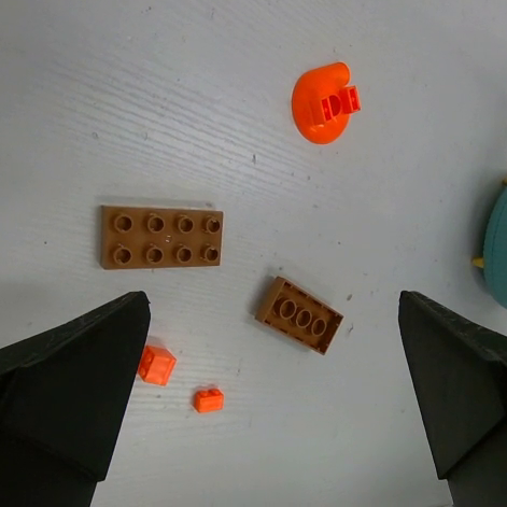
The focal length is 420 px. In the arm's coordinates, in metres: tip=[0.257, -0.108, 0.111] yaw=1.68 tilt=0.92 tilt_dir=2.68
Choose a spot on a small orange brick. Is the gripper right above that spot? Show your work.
Small orange brick: pixel (156, 367)
Spot straight below the gripper: (175, 263)
Gap right in the picture ≈ -0.014 m
Gap up in the picture ≈ -0.055 m
Picture right, in the arm's axes = (cos(yaw), sin(yaw)) = (cos(1.68), sin(1.68)) = (-0.109, 0.994)
Picture up, in the arm's axes = (-sin(yaw), cos(yaw)) = (-0.994, -0.109)
Move = gap right × picture right + gap up × picture up = -0.014 × (-0.109, 0.994) + (-0.055) × (-0.994, -0.109) = (0.056, -0.008) m
Goal = tip + move = (0.257, -0.108) + (0.056, -0.008) = (0.313, -0.116) m
Distance to move = √(0.056² + (-0.008)²) = 0.057 m
Lined up (within 0.02 m)? 0.057 ≥ 0.02, so no
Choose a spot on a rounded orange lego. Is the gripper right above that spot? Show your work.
Rounded orange lego: pixel (323, 102)
Spot straight below the gripper: (175, 263)
Gap right in the picture ≈ 0.095 m
Gap up in the picture ≈ 0.090 m
Picture right, in the arm's axes = (cos(yaw), sin(yaw)) = (cos(1.68), sin(1.68)) = (-0.109, 0.994)
Picture up, in the arm's axes = (-sin(yaw), cos(yaw)) = (-0.994, -0.109)
Move = gap right × picture right + gap up × picture up = 0.095 × (-0.109, 0.994) + 0.090 × (-0.994, -0.109) = (-0.100, 0.085) m
Goal = tip + move = (0.257, -0.108) + (-0.100, 0.085) = (0.157, -0.023) m
Distance to move = √((-0.100)² + 0.085²) = 0.131 m
Lined up (within 0.02 m)? 0.131 ≥ 0.02, so no
